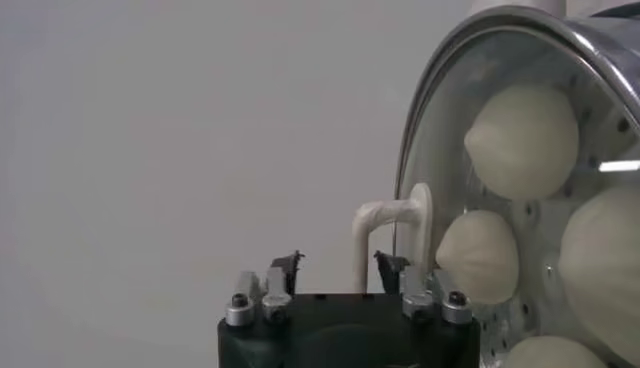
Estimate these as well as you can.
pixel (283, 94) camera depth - 479 millimeters.
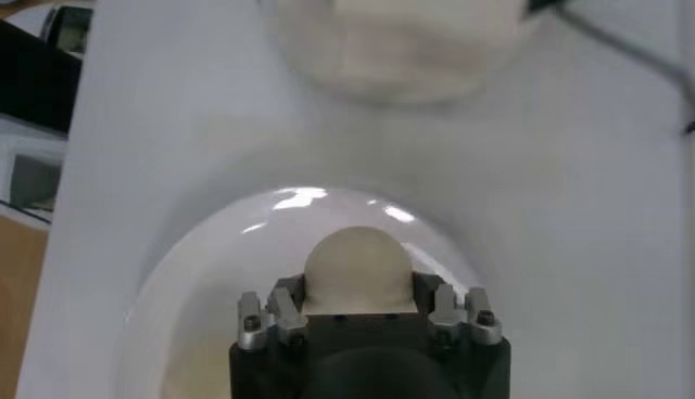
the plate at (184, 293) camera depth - 294 millimeters.
